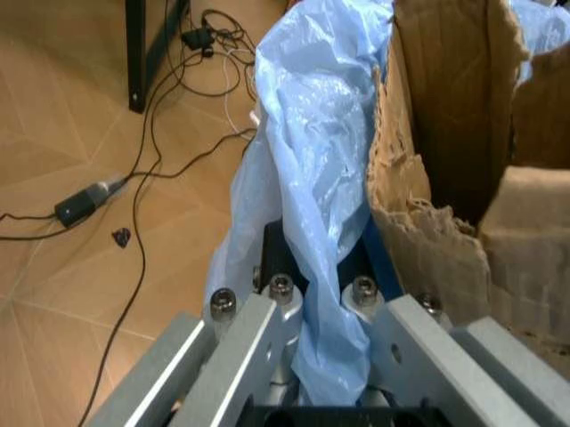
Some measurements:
> how far away is the spot at [62, 35] from the camera in this shot
No need to be exact.
It's 120 centimetres away.
> What depth would a depth sensor at the camera report for the spot at [61, 355]? No need to be exact.
72 centimetres, roughly.
> How far would I have to move to get from the spot at [230, 138] to the spot at [182, 193] in a straight line? No need to be exact.
Straight line: 32 centimetres.
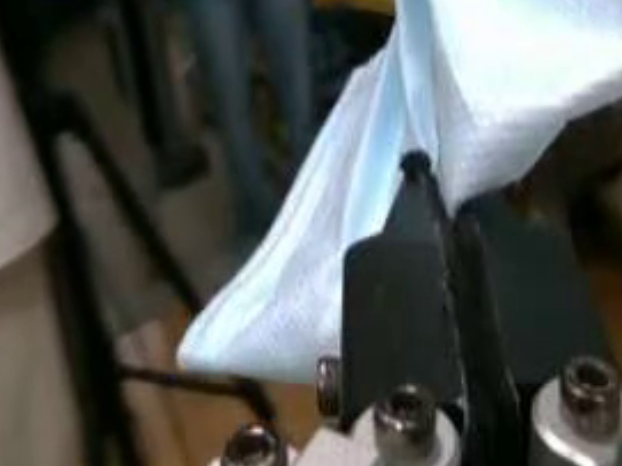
> how far away is the spot at [5, 267] from the camera in this shot
No need to be exact.
It's 73 centimetres away.
> What depth would a depth sensor at the camera report for the spot at [37, 184]? No need to be exact.
74 centimetres, roughly.
> How far would I have to move to get from the spot at [5, 267] to the spot at [37, 184] in a straight line? No need to be exact.
Straight line: 7 centimetres.
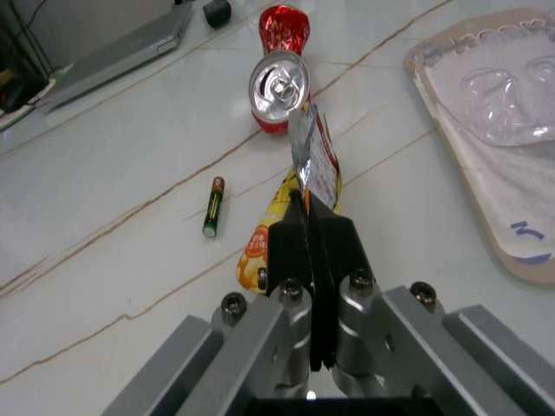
> how far away is the red can at [279, 81] from the camera in this shot
No need to be exact.
It's 24 centimetres away.
> What depth would a depth sensor at the camera report for the battery at [212, 206]? No need to be exact.
22 centimetres, roughly.
> How far would I have to move to get from the battery at [212, 206] to the spot at [323, 46] in a straight line? No need to be exact.
Straight line: 21 centimetres.
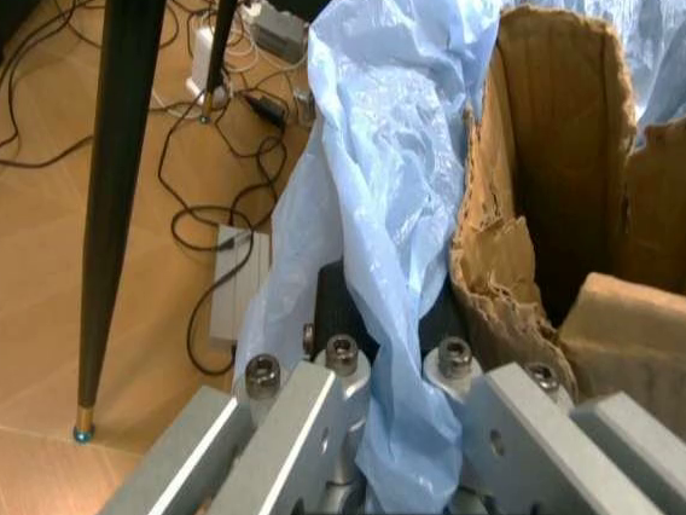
> how far away is the spot at [23, 114] from the camera in this shot
No need to be exact.
It's 98 centimetres away.
> What depth would a depth sensor at the camera report for the spot at [112, 137]? No need to be exact.
40 centimetres, roughly.
> How far would I have to move to get from the spot at [238, 86] to the spot at [23, 114] in a straight line? No need to be exact.
Straight line: 60 centimetres.
